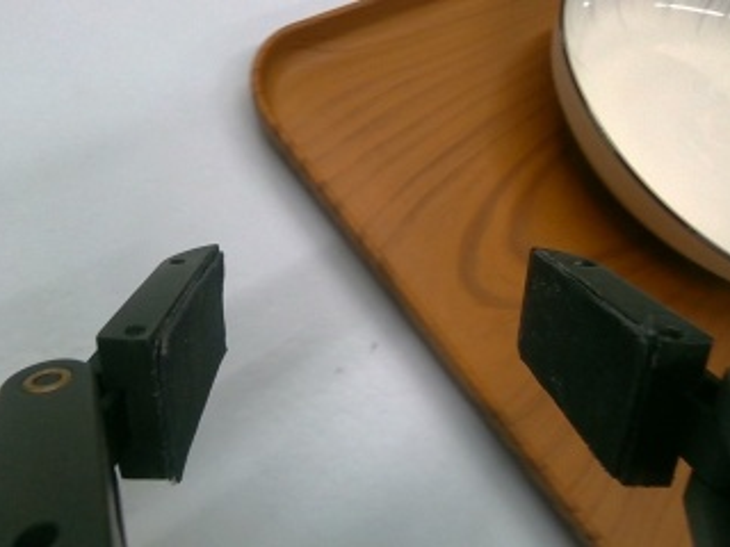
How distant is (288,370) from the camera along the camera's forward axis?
14.8 centimetres

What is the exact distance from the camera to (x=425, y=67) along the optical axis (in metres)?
0.211

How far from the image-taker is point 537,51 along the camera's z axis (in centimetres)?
23.7

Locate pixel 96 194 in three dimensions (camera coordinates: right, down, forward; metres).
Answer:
(-0.086, -0.025, 0.151)

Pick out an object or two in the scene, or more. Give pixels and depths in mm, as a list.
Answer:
- plate [706, 126]: 249 mm
- tray [434, 172]: 190 mm

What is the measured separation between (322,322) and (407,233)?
45 millimetres

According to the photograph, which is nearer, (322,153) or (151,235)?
(151,235)

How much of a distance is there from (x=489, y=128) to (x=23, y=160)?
172 millimetres

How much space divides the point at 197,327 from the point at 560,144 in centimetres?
18.4

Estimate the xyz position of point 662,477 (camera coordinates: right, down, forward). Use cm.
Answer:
(4.5, 3.1, 7.9)

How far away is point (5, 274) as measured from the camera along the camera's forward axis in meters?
0.135

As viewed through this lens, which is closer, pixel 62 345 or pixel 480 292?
pixel 62 345

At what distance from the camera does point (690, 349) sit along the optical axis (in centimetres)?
7.3

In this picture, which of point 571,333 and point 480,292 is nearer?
point 571,333

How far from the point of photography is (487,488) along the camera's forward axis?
0.496 feet

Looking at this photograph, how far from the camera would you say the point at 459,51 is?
22.1 cm

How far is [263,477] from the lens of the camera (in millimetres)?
135

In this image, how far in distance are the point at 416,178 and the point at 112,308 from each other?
114 mm
